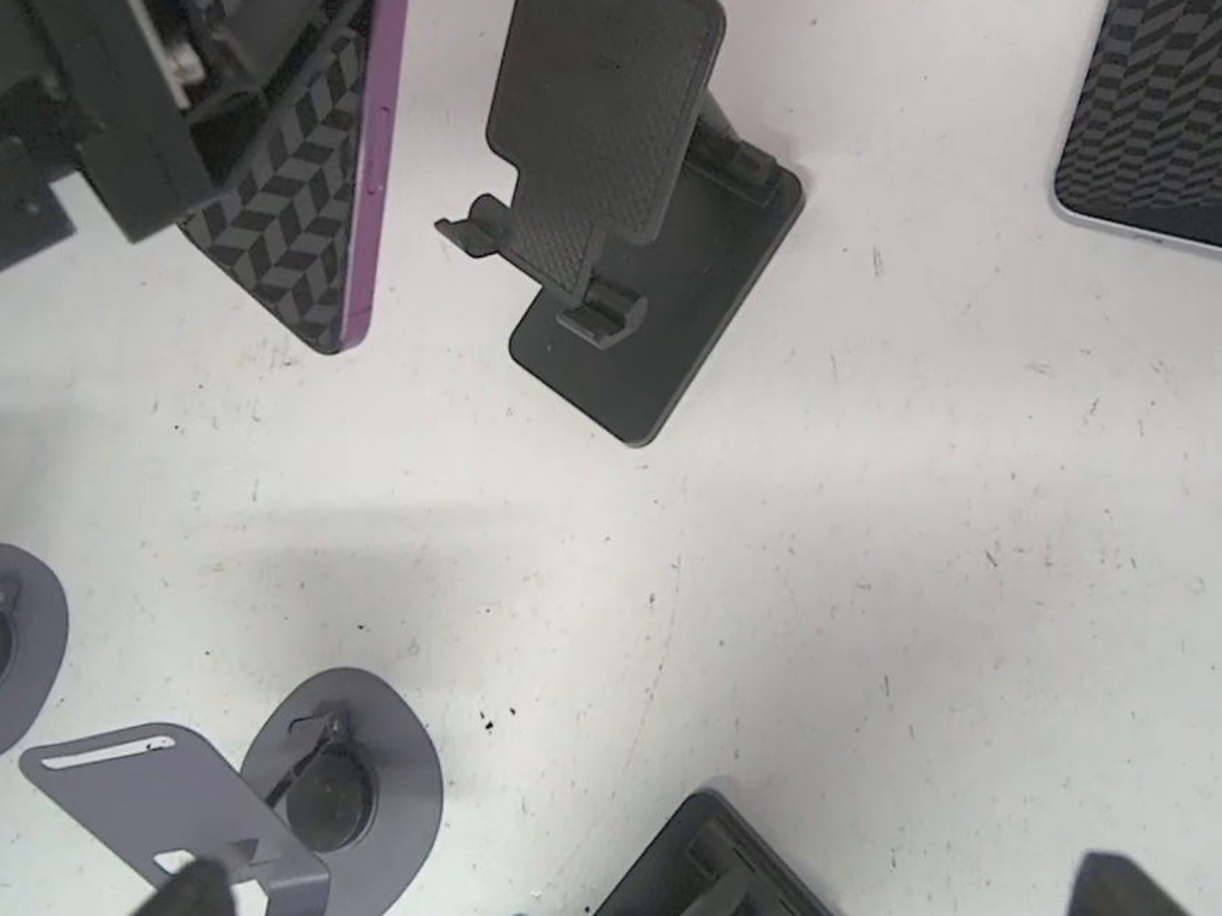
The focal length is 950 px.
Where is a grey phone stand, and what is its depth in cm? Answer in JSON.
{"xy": [318, 758], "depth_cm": 35.4}
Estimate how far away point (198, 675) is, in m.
0.388
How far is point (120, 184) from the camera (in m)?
0.137
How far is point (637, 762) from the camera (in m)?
0.332
